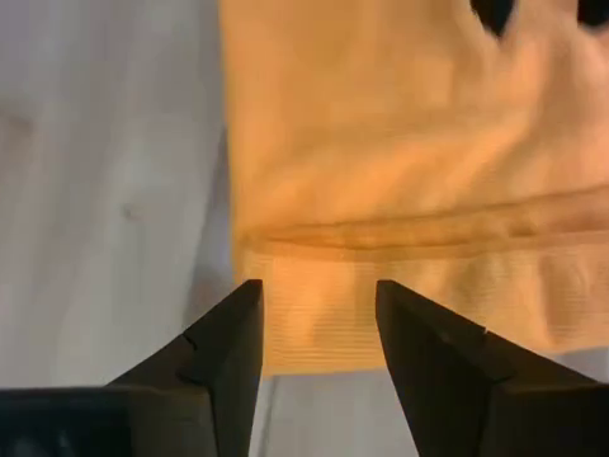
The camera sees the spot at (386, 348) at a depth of 10.1 centimetres.
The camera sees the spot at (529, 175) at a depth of 18.3 centimetres.
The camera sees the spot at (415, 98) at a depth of 18.7 centimetres.
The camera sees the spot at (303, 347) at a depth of 16.9 centimetres.
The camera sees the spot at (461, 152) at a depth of 18.4 centimetres.
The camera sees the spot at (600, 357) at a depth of 18.7 centimetres.
